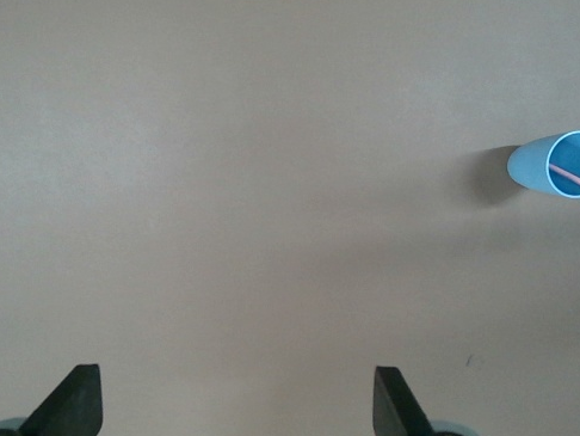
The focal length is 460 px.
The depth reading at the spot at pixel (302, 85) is sixty-two centimetres.
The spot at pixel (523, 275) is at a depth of sixty-seven centimetres.
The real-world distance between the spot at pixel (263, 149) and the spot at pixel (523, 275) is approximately forty-one centimetres.
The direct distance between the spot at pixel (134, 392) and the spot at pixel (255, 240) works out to twenty-seven centimetres.
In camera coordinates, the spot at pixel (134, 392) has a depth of sixty-four centimetres.
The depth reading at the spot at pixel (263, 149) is sixty-two centimetres.
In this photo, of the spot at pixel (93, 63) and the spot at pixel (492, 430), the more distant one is the spot at pixel (492, 430).
